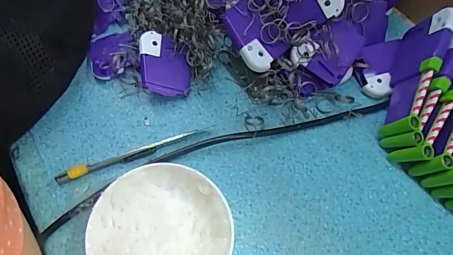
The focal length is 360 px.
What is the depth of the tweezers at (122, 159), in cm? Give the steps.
Edge pixels: (54, 179), (206, 129)
Physical size across the line of sight ≈ 14.1 cm
Size in pixels = √((206 − 54)² + (179 − 129)²) = 160 px
Depth = focal length × physical size / size in pixels = 360 × 14.1 / 160 = 31.7 cm
